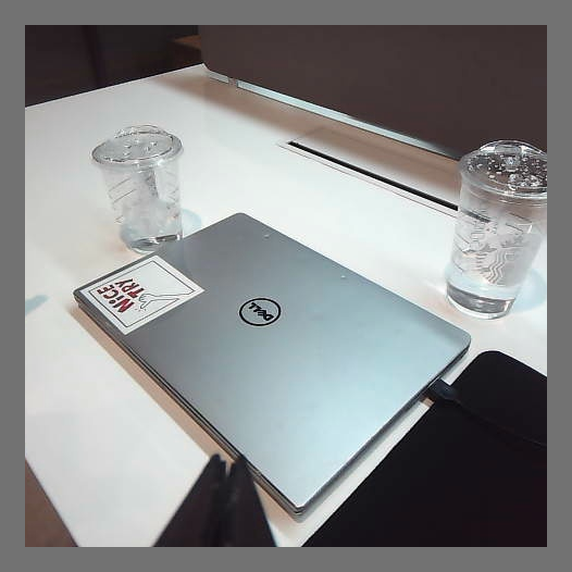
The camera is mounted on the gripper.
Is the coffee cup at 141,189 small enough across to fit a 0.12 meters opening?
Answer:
Yes.
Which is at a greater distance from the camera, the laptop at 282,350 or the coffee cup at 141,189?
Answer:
The coffee cup.
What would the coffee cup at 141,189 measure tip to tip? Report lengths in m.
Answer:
0.133 meters.
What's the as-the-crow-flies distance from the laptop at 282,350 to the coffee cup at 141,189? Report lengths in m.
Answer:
0.238 meters.
